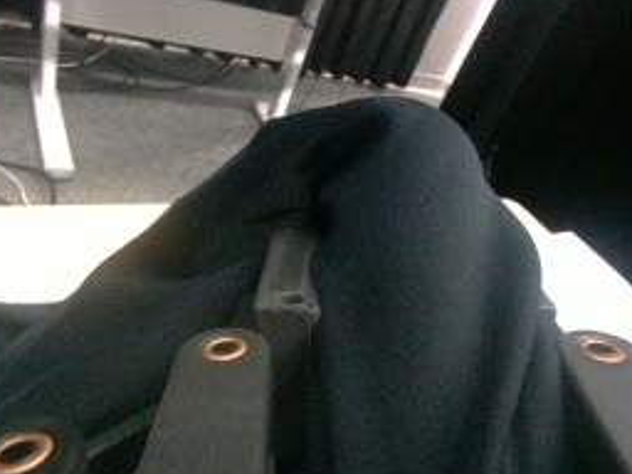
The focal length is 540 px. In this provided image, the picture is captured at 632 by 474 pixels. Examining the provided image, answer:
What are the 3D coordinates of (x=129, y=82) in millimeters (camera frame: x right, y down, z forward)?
(-644, -533, 1881)

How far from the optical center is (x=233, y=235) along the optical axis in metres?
0.12

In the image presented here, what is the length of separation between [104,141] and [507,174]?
1.19 meters

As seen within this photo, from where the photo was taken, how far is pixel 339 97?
2432mm

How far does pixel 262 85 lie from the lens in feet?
7.34

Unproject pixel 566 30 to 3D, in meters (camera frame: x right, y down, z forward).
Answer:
(0.666, -0.547, 1.409)

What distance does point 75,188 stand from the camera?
1.38 meters

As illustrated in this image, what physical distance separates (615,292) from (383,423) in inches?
25.36

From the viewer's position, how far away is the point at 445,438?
0.222 ft

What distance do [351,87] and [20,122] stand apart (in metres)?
1.50

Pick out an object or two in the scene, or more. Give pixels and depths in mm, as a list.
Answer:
- dark garment [401, 322]: 78 mm

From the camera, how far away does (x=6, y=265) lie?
359 mm

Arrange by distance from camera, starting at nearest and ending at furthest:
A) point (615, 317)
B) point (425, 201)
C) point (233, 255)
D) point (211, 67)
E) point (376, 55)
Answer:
point (425, 201), point (233, 255), point (615, 317), point (211, 67), point (376, 55)

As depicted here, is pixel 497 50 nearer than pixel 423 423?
No

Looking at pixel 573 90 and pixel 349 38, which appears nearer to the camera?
pixel 573 90

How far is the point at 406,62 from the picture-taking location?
2653 mm

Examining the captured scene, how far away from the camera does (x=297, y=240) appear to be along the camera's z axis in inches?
4.03
